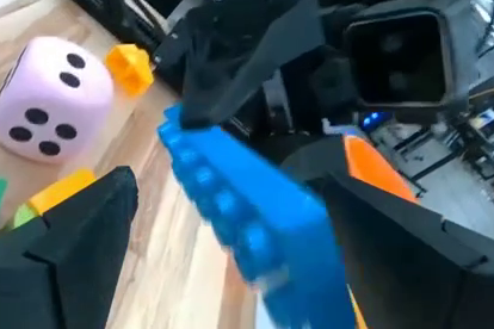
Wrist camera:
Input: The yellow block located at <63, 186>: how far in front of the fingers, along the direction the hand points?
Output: 16 centimetres along the approach axis.
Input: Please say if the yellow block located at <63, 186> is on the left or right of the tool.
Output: Left, I think.
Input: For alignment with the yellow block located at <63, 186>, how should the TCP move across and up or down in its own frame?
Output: Go 11 centimetres to the left and 10 centimetres down.
